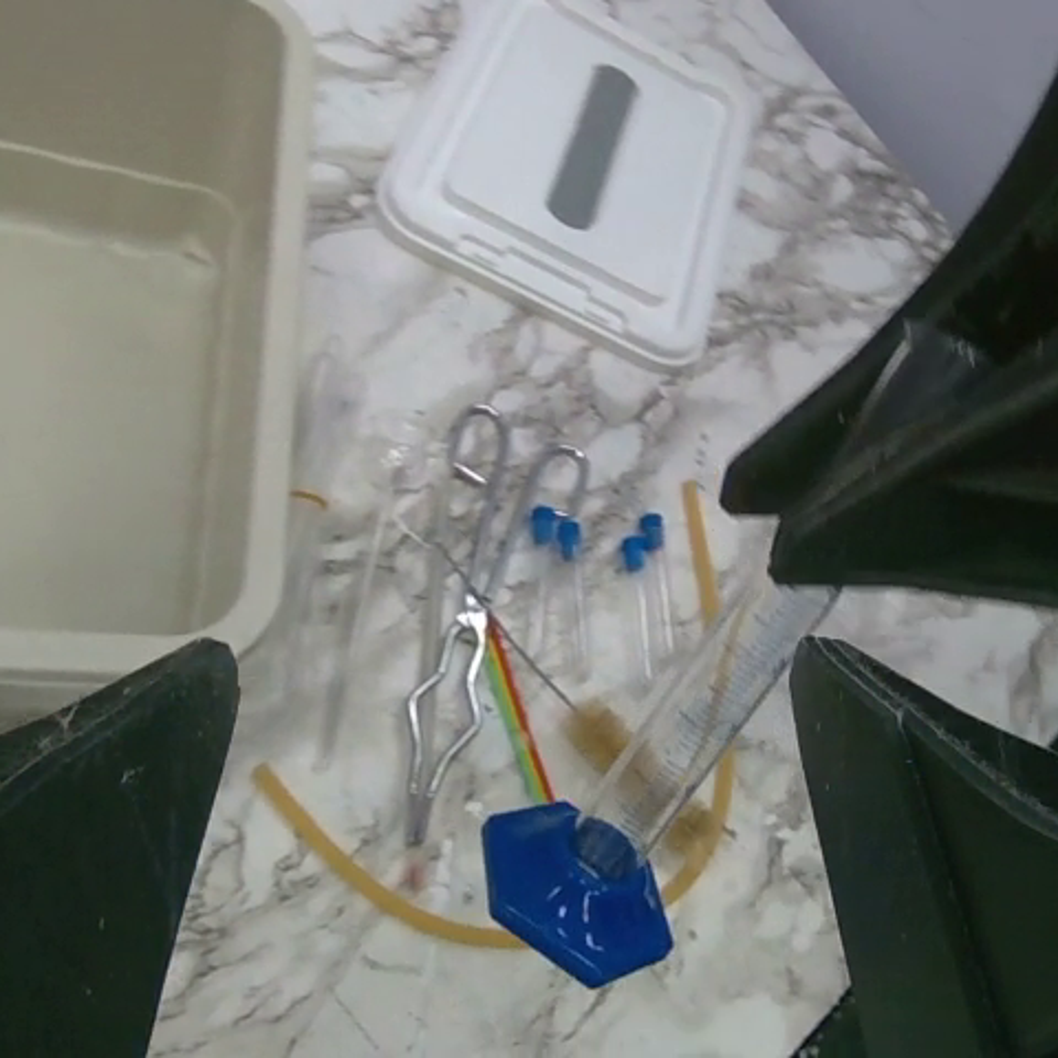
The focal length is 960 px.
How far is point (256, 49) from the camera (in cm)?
38.6
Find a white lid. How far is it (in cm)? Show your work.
Location: (558, 181)
Opposite edges: (425, 98), (724, 239)
Apparent span = sqrt((724 - 425)^2 + (239 - 98)^2) = 331 px
True span: about 21.2 cm
Distance = focal length * true span / apparent span = 960 * 21.2 / 331 = 61.5 cm
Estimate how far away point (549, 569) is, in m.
0.49
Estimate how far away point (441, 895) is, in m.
0.40
